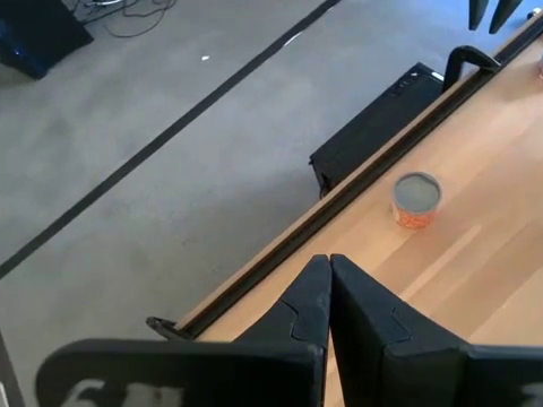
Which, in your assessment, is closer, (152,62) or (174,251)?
(174,251)

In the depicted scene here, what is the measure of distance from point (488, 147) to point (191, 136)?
1540mm

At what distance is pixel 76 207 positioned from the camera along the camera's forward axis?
1.873m

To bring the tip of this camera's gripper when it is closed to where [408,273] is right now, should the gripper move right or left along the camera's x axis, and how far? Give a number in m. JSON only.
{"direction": "right", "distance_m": 0.175}

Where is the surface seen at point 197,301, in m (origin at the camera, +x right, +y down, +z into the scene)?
(-0.293, 0.391, 1.475)

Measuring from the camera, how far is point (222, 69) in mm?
2026

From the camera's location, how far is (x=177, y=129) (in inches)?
75.65

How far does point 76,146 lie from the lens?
2.071m

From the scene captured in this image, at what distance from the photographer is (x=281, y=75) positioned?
6.197 ft

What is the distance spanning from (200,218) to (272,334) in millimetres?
1610

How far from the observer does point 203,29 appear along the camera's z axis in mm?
2213

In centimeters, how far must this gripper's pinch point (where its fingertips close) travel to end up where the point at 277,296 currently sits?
44.1

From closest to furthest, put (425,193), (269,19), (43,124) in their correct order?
(425,193) < (269,19) < (43,124)

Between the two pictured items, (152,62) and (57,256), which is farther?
(152,62)

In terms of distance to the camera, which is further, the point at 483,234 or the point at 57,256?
the point at 57,256

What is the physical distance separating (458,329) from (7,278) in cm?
201.6

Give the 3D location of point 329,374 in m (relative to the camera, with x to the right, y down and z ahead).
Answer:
(0.077, 0.225, 0.472)

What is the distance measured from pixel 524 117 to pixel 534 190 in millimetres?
128

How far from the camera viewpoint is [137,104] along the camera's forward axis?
2085 millimetres

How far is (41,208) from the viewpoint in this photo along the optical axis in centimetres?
193.6

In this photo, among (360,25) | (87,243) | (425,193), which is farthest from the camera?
(360,25)

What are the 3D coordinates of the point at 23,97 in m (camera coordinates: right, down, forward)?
(-1.577, -0.673, 2.410)

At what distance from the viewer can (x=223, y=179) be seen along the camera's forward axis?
170.1cm

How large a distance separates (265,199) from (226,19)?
4.132ft

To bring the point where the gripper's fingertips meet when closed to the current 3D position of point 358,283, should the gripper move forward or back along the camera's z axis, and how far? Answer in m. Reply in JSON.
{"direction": "back", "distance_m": 0.025}

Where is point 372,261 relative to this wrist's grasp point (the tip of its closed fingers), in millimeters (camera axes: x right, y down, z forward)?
(130, 64, 410)

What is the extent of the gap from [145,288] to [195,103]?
985mm
